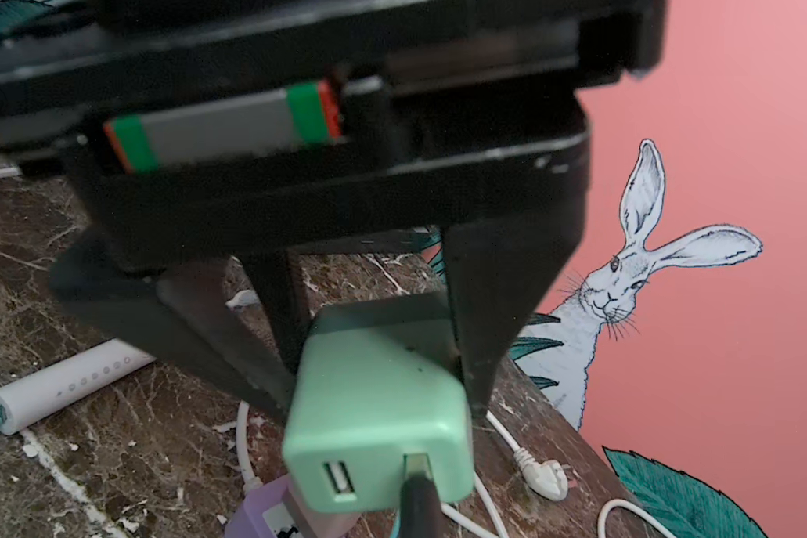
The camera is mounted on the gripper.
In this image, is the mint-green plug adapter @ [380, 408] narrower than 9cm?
Yes
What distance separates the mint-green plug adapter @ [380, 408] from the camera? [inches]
The camera is separated from the mint-green plug adapter @ [380, 408] by 4.3in.
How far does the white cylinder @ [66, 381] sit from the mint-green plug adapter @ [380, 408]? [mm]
The actual distance between the mint-green plug adapter @ [380, 408] and the white cylinder @ [66, 381] is close to 284mm.
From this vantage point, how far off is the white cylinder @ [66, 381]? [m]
In camera coordinates, the white cylinder @ [66, 381] has a depth of 0.309m.
